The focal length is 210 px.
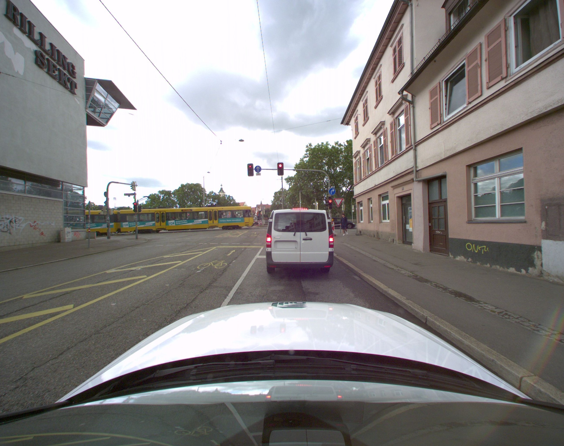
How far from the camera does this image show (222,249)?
11.1m

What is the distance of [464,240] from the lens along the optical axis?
699 cm

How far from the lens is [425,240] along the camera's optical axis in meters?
8.99

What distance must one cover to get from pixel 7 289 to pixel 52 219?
1537 centimetres

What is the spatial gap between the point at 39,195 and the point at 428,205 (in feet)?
79.7

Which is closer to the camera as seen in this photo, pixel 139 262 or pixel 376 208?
pixel 139 262

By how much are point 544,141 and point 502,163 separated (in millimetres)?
2590

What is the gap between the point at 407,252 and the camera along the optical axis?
898 centimetres

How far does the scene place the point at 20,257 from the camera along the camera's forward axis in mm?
10555

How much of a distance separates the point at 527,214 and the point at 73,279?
11963 millimetres

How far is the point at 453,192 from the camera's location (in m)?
7.36

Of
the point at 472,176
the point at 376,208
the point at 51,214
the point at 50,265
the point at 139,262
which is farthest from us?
the point at 51,214

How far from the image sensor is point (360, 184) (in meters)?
17.8

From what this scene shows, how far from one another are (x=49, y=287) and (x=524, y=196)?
1183cm

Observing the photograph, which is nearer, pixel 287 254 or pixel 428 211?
pixel 287 254

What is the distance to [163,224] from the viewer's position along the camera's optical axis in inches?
1179

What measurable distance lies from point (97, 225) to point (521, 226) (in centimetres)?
3898

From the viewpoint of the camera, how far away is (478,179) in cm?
658

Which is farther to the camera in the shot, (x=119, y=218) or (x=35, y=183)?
(x=119, y=218)

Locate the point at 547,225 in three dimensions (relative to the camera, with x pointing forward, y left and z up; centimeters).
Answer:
(475, -588, -9)

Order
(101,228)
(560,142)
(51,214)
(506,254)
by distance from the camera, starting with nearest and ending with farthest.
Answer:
(560,142) → (506,254) → (51,214) → (101,228)

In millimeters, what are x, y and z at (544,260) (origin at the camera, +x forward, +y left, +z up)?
(4819, -5898, -869)

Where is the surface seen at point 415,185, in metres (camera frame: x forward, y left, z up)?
(9.43, -5.81, 1.59)
